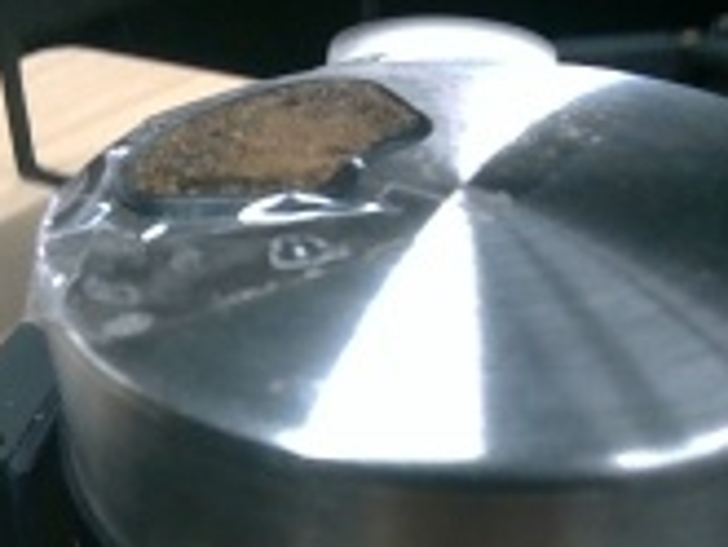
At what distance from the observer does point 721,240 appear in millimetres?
73

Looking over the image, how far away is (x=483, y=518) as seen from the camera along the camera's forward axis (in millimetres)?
55

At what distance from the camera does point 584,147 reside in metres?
0.09

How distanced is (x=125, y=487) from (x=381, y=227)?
2.7 cm

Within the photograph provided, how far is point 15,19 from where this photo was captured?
24.7cm

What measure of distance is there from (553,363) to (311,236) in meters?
0.02

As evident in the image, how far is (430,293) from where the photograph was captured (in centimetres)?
6.7

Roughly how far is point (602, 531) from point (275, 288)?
27mm

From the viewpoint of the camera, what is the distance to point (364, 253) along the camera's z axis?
0.07 m

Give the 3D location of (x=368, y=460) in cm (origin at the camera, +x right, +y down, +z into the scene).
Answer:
(0.0, 1.1, 5.4)

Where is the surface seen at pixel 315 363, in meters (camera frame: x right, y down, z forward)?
(-0.003, 0.006, 0.061)

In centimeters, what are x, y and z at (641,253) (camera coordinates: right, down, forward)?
(2.1, -0.1, 7.1)

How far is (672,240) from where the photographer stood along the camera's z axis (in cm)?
7.3

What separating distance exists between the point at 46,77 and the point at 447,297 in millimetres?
683

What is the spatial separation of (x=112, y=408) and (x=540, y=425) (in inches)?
1.08

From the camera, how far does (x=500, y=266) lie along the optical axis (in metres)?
0.07

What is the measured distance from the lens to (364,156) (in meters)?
0.08
